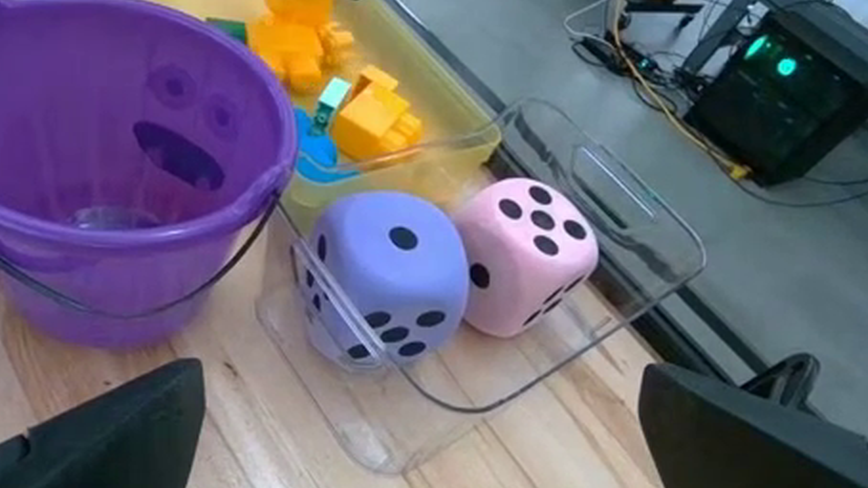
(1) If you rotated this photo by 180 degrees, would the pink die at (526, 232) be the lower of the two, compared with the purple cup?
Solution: no
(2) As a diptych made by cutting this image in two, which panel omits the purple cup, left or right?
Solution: right
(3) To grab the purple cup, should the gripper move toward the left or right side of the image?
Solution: left
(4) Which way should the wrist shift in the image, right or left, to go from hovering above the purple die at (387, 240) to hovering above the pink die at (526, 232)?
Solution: right
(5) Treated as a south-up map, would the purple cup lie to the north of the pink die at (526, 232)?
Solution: no
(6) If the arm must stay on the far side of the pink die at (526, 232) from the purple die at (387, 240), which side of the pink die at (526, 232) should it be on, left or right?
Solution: right
